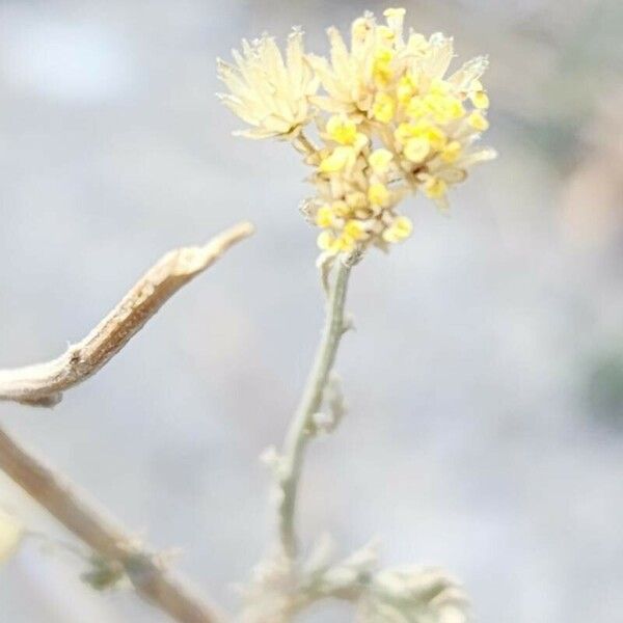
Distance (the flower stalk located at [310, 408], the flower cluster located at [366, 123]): 2.7 centimeters.
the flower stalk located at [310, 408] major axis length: 2.4 centimeters.
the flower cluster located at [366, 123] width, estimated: 2.0 centimeters.
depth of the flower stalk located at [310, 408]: 12.5 centimeters.
